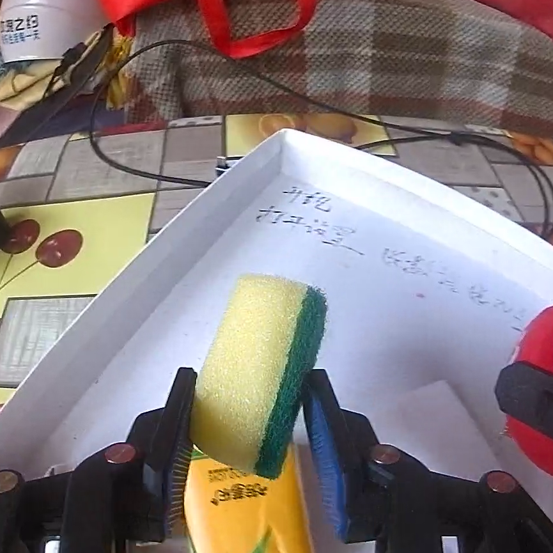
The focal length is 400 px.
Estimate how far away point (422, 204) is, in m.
0.248
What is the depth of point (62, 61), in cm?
45.0
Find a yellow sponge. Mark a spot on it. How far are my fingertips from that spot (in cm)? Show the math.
Where the fingertips would meet: at (248, 390), depth ≈ 13.1 cm
Yellow sponge: at (259, 361), depth ≈ 10.5 cm
Forward = object depth - fingertip depth = 10.5 - 13.1 = -2.6 cm
Right of the fingertips ≈ 0.3 cm
Down from the fingertips ≈ -1.5 cm
Distance = √(forward² + right² + down²) = √((-2.6)² + 0.3² + (-1.5)²) = 3.0 cm
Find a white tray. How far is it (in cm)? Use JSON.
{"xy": [433, 283], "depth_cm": 23.7}
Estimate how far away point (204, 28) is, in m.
0.380
